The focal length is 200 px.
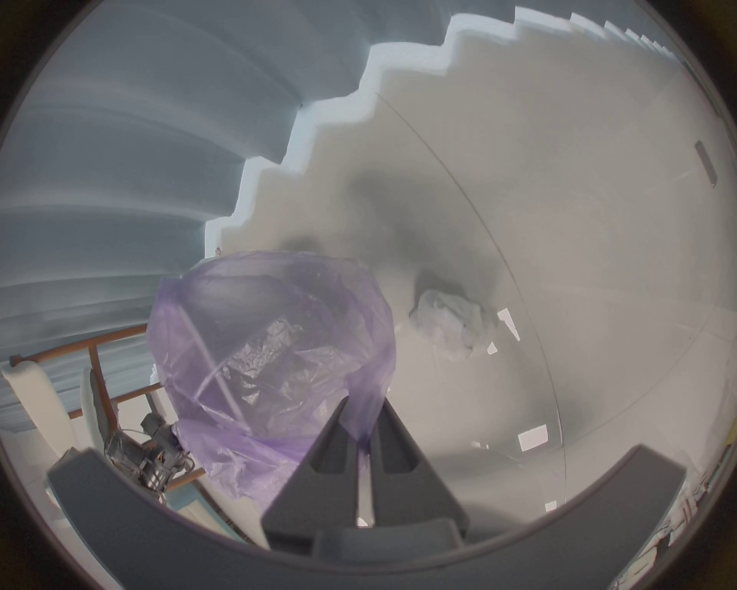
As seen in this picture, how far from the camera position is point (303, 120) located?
297mm

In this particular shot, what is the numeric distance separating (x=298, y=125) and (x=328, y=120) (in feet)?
0.238

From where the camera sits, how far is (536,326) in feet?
0.687

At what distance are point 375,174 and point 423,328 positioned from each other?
228 millimetres

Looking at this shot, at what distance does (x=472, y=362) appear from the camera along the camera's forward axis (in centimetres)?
24.9

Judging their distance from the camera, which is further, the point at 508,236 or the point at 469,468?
the point at 469,468

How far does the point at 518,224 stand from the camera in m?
0.202

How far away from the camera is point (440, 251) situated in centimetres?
24.8

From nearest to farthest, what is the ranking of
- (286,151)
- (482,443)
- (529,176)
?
(529,176)
(482,443)
(286,151)

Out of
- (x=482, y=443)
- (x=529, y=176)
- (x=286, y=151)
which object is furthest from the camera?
(x=286, y=151)

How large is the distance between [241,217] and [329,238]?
0.872 feet

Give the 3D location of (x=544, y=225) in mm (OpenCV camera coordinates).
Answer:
(221, -88, 188)

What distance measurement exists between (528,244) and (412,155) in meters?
0.194

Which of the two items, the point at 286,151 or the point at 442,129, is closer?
the point at 442,129

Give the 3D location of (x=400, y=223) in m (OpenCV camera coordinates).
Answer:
(0.045, -0.099, 0.262)

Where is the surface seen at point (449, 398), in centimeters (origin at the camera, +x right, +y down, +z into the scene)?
(12.4, 15.5, 26.7)

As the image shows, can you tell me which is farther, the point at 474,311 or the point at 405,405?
the point at 405,405

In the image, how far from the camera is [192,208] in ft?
1.017

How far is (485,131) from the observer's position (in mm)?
194

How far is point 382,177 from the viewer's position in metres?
0.261

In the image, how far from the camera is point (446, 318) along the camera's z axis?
0.673 feet

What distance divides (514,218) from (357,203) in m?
0.217

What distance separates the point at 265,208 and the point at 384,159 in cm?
25.9
